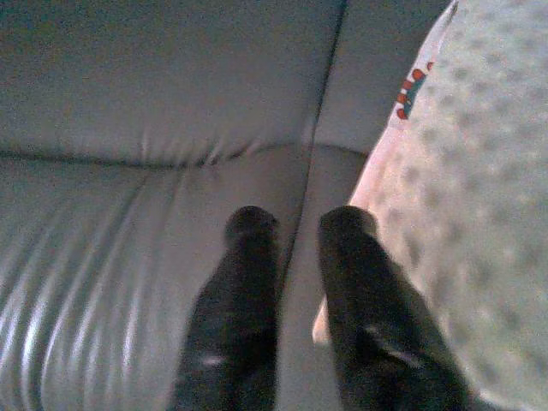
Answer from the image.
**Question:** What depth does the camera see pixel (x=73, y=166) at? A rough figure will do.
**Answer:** 34 centimetres or so.

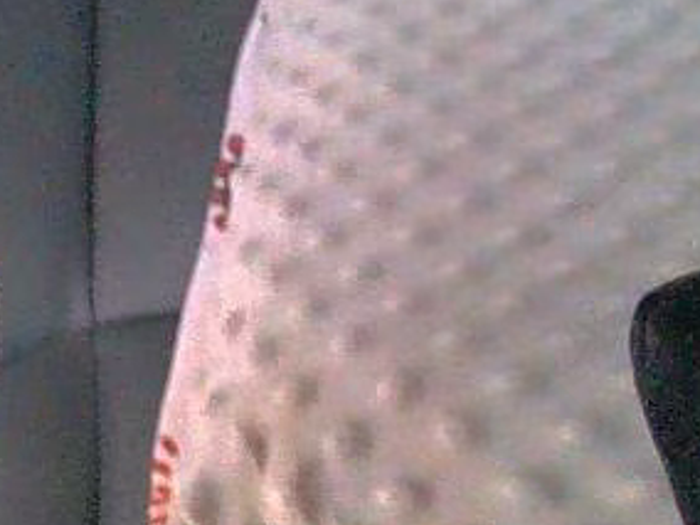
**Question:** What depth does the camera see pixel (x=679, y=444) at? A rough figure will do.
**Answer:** 10 centimetres or so.

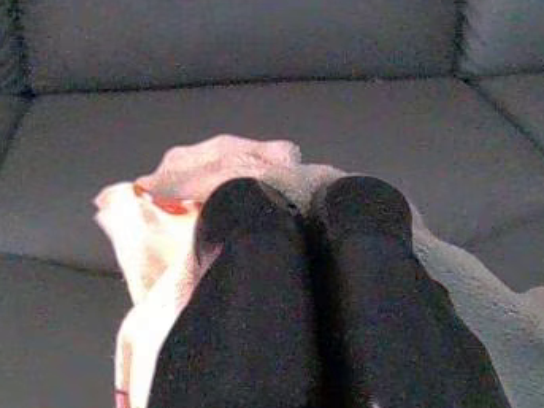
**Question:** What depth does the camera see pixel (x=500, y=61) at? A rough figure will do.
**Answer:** 82 centimetres or so.

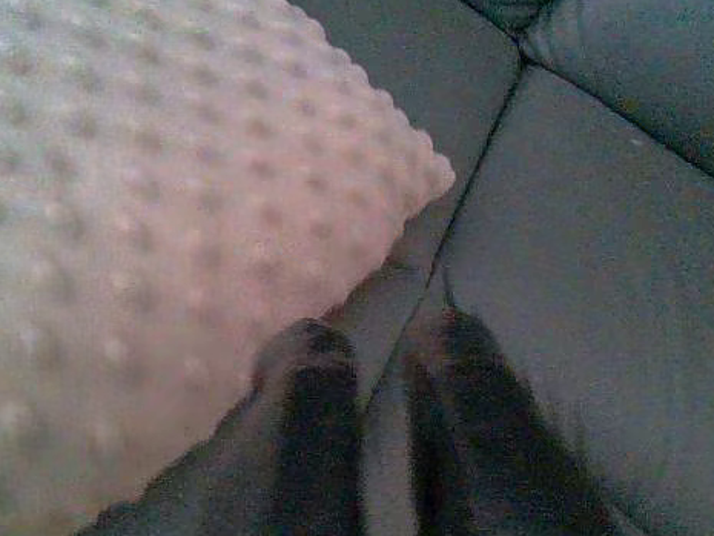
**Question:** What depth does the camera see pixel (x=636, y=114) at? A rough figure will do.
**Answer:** 50 centimetres or so.

